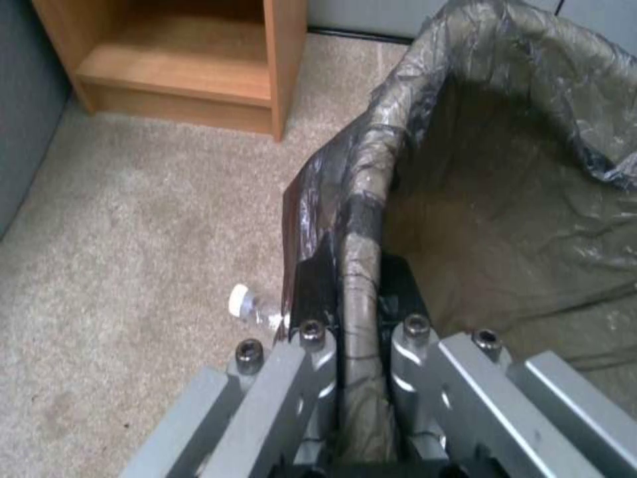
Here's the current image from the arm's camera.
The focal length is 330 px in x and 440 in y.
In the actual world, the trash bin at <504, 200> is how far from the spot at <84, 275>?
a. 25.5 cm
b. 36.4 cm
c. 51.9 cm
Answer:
c
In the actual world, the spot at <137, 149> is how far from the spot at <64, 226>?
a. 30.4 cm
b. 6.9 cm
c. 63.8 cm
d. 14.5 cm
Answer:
d
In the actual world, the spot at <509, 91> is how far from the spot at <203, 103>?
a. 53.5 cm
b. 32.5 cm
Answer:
a
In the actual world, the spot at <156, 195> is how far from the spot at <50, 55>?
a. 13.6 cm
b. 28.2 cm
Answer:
b
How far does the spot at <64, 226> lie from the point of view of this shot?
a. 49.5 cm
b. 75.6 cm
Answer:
a
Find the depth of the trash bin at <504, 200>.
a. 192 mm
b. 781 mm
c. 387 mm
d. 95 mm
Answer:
a
